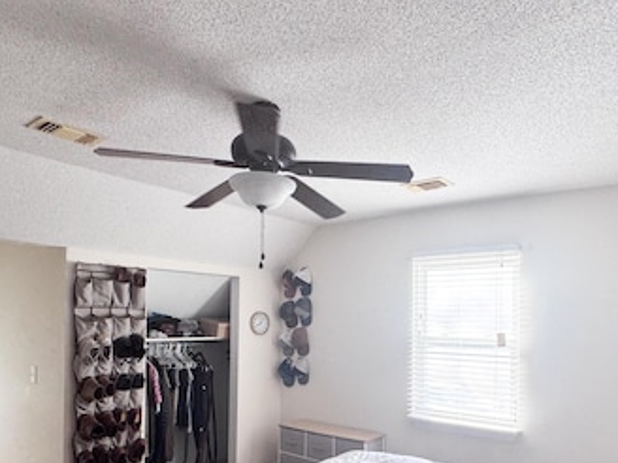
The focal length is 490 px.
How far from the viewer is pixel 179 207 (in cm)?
368

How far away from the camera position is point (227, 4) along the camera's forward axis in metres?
1.58

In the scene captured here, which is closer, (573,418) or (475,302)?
(573,418)

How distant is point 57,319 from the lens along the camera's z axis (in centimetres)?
352

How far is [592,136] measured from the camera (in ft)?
7.75

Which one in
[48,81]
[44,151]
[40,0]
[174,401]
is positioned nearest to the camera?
[40,0]

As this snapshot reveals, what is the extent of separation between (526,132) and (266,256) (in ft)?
9.19

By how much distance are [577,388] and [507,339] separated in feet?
1.89

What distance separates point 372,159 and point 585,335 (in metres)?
1.85

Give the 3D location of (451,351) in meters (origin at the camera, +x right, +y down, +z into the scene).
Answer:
(1.14, 0.96, 3.69)

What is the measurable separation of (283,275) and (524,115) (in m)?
3.13

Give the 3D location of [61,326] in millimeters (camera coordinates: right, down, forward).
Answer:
(-1671, 688, 3490)

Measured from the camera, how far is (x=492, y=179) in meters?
3.12

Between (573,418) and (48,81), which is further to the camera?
(573,418)

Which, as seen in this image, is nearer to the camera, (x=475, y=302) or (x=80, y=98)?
(x=80, y=98)

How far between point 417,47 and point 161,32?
0.82 m

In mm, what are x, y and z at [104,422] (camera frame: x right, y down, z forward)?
(-1434, 1381, 3464)

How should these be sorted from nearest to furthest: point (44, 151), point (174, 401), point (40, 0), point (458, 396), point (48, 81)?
point (40, 0), point (48, 81), point (44, 151), point (458, 396), point (174, 401)

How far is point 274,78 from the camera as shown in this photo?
198cm

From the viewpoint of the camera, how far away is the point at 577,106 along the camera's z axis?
6.76 ft

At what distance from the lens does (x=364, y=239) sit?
4.35 meters

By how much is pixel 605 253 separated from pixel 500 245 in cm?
70

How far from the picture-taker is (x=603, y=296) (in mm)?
3016
